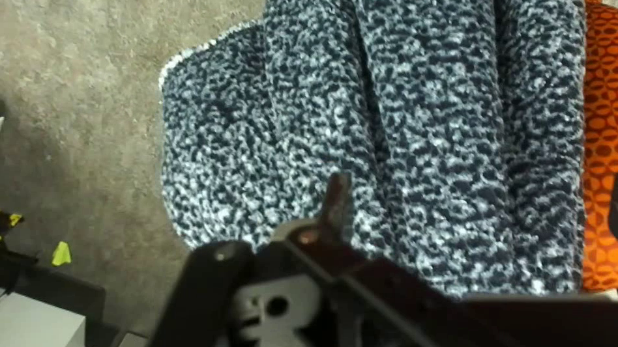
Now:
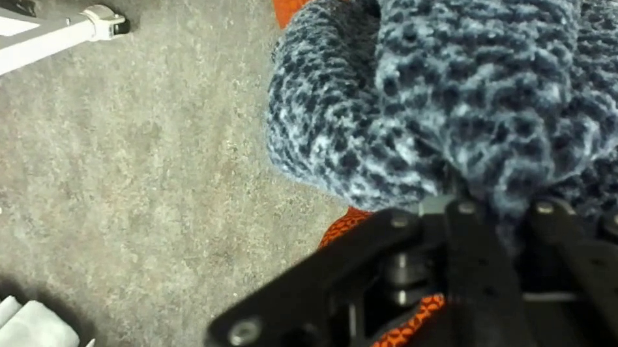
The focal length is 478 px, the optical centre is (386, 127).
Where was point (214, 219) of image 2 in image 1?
[145, 18]
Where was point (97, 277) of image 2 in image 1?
[9, 55]
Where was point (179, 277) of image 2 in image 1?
[101, 72]
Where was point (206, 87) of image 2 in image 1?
out of view
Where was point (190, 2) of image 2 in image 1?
out of view
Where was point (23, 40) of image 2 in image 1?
out of view
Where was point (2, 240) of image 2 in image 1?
out of view
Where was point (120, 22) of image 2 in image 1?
out of view
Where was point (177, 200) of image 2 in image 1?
out of view
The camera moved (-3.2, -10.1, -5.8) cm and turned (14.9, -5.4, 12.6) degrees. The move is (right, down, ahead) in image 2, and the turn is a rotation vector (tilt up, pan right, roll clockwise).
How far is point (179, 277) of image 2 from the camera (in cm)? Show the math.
Match in image 1: (101, 72)
Lens distortion: small
Corrected for the turn = (101, 72) rotated by (-14.9, 5.4, -12.6) degrees = (162, 253)
Parallax in y = 253 - 277 = -24 px
Pixels from centre = 253 - 127 = 126 px
Depth = (focal length · move down - pixels from centre · move ahead) / parallax = (478 · (-10.1) - 126 · (-5.8)) / (-24) = (-4827.8 - (-730.8)) / (-24) = -4097 / (-24) = 170.7 cm
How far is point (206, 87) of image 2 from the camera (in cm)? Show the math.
Match in image 1: out of view, so can't triangulate
Depth by eye ≈ 139.9 cm
